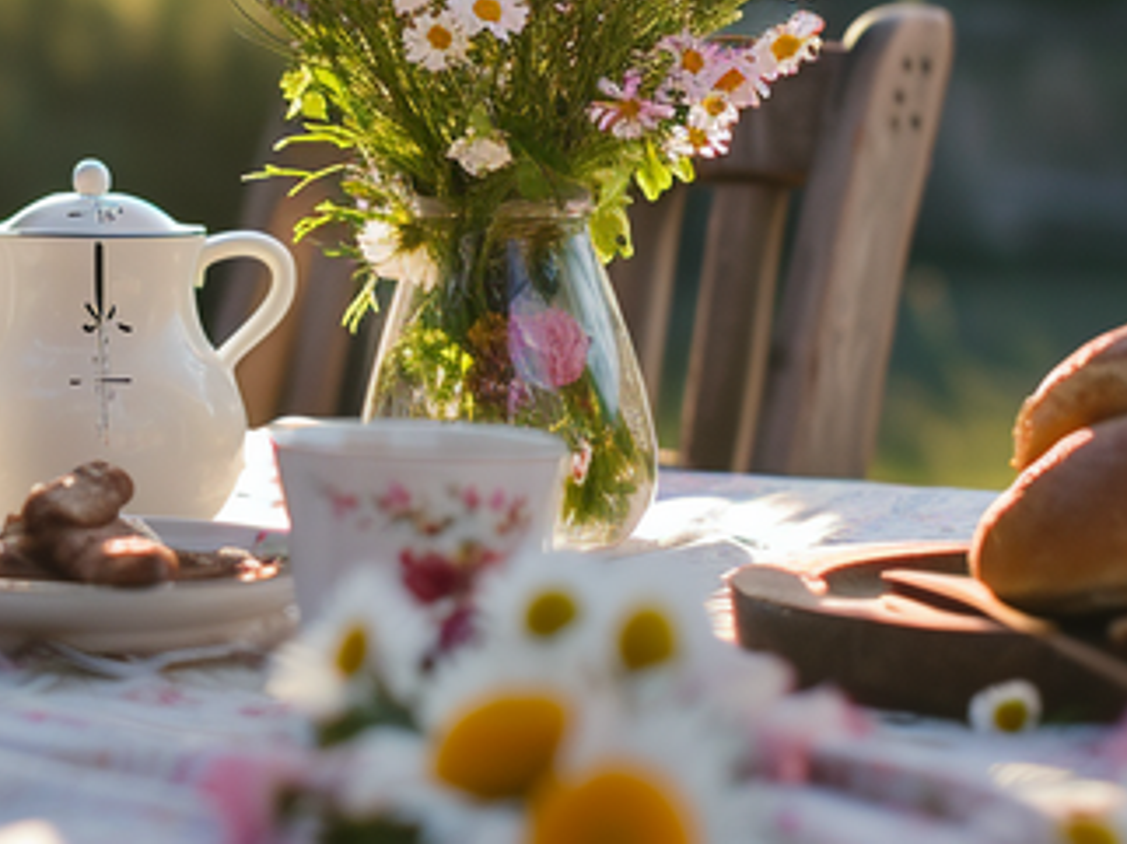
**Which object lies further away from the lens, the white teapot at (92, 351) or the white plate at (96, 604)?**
That's the white teapot.

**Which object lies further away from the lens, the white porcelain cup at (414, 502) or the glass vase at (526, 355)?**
That's the glass vase.

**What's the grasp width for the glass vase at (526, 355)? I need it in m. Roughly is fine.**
0.11 m, roughly.

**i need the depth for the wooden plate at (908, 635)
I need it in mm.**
839 mm or so.

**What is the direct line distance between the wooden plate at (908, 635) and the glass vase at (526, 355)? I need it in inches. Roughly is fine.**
About 11 in.

